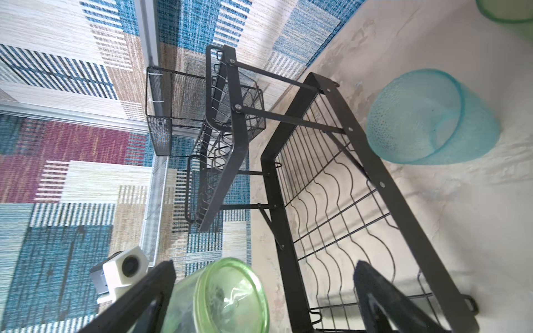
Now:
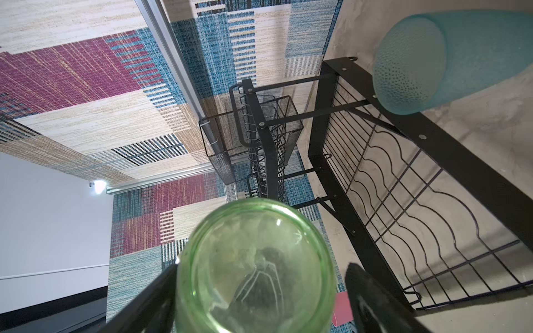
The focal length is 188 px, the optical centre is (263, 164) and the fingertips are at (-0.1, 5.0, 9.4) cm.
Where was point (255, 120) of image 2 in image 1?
[231, 100]
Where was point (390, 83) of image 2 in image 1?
[380, 126]
